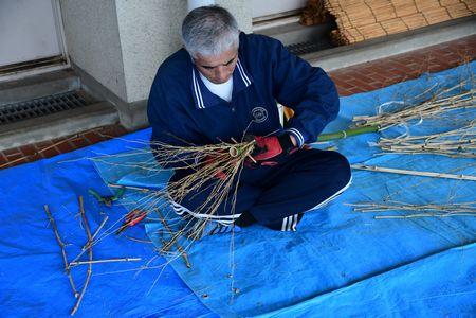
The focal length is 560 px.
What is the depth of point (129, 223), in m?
2.859
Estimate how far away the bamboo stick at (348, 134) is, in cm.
357.2
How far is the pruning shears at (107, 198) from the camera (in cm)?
307.6
